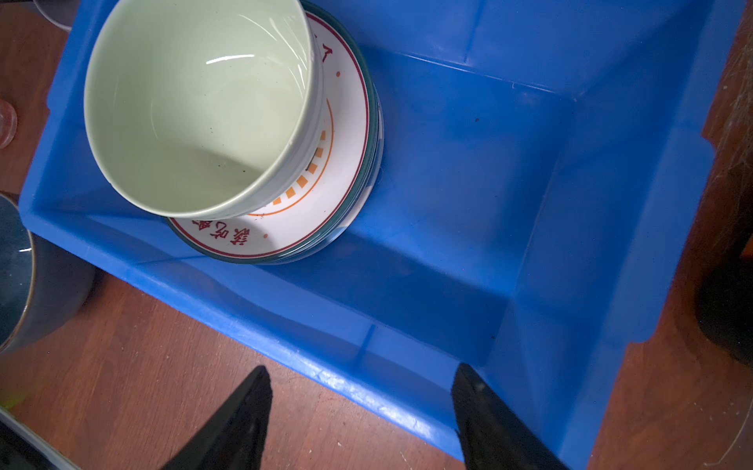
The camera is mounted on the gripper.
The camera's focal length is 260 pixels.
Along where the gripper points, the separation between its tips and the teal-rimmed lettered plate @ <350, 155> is 13.8 cm.
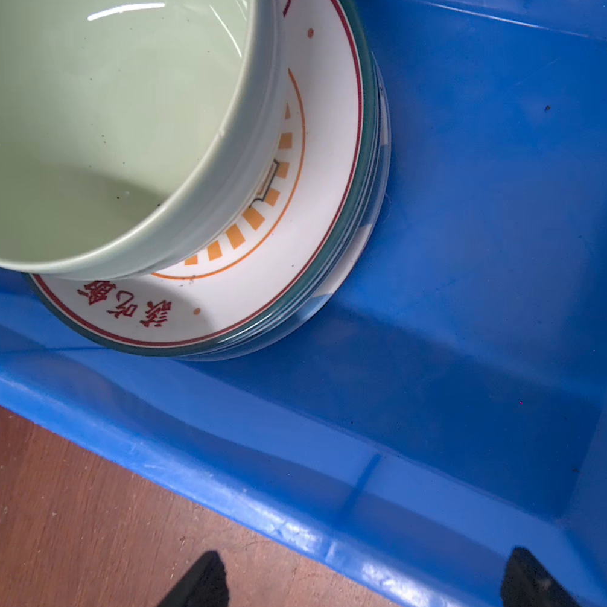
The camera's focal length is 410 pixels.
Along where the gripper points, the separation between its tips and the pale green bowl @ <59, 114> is 15.8 cm.
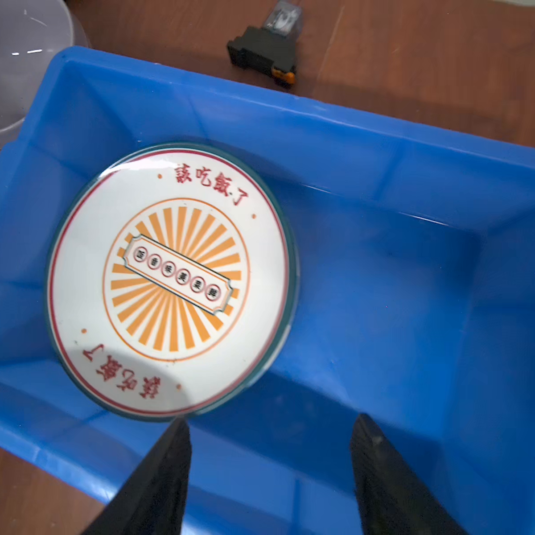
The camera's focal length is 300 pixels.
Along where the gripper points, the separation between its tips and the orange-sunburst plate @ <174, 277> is 15.2 cm.
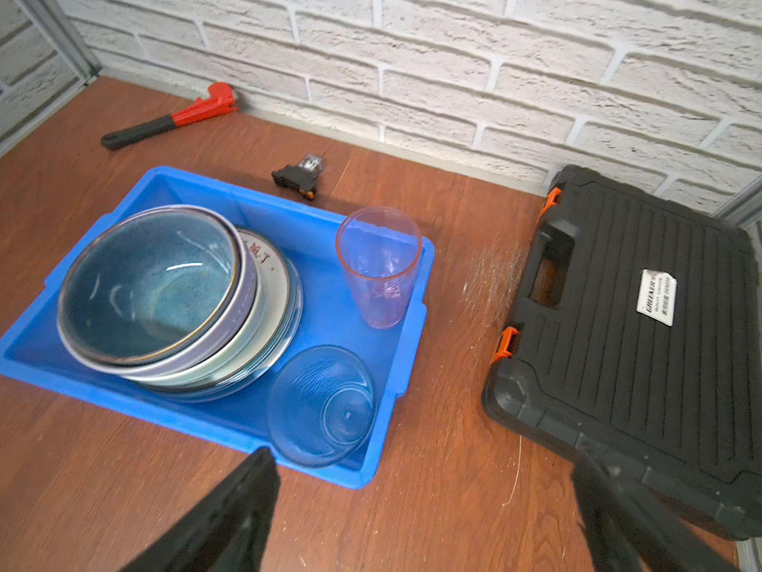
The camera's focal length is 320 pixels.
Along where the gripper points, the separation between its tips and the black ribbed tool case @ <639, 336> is 23.2 cm.
